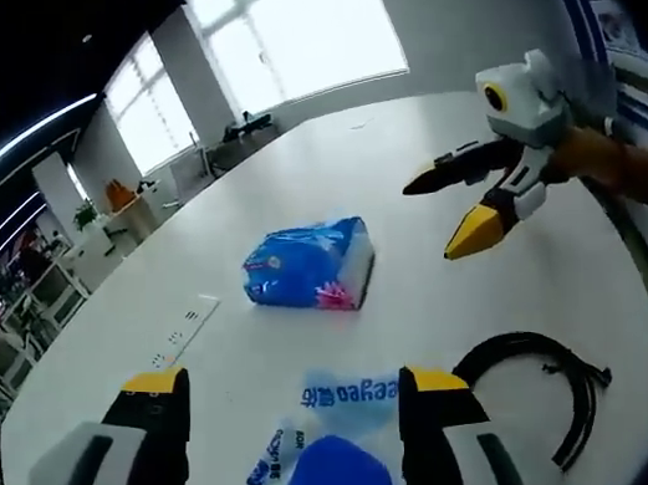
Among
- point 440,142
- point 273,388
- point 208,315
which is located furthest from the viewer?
point 440,142

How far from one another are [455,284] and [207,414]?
28.3cm

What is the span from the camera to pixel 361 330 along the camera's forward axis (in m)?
0.241

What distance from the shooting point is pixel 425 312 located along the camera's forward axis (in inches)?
9.09

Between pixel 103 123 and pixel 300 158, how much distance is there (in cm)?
424.1

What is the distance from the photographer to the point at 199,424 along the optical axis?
192 mm

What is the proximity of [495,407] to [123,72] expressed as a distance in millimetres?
4431

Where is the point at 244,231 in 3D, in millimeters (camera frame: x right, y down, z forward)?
(-160, -21, 514)

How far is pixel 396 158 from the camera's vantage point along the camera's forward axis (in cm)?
56.2

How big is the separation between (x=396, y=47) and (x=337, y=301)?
85.55 inches

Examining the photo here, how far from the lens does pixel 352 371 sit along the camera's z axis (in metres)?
0.207

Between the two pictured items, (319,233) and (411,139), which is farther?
(411,139)

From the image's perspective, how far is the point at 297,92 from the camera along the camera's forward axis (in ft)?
7.031

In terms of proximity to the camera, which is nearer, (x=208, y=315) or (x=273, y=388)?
(x=273, y=388)

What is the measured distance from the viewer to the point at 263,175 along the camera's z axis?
0.820 m

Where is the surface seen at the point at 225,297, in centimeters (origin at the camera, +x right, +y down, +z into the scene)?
(-14.0, 8.0, 35.4)

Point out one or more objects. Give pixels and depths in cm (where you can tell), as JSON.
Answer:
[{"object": "coiled black cable", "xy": [582, 397]}, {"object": "blue tissue pack", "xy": [311, 265], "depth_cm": 25.4}, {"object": "recessed socket strip", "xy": [183, 320], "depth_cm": 34.0}]

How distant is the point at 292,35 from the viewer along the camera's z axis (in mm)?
1768
